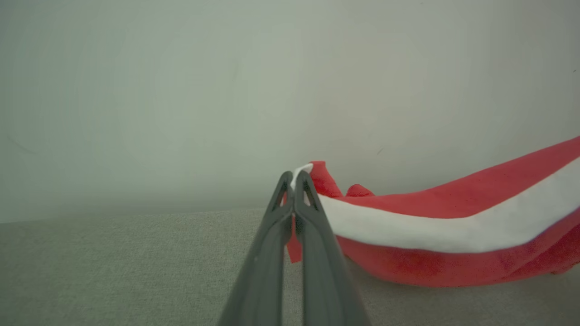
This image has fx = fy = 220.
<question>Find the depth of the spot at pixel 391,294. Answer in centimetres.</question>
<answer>18.6</answer>
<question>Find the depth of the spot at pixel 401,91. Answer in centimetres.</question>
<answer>34.1</answer>
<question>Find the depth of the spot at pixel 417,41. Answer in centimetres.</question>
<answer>30.2</answer>
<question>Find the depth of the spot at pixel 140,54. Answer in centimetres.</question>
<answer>25.5</answer>
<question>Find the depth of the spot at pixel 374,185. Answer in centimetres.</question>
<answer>44.7</answer>
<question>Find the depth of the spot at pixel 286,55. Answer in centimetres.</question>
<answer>28.4</answer>
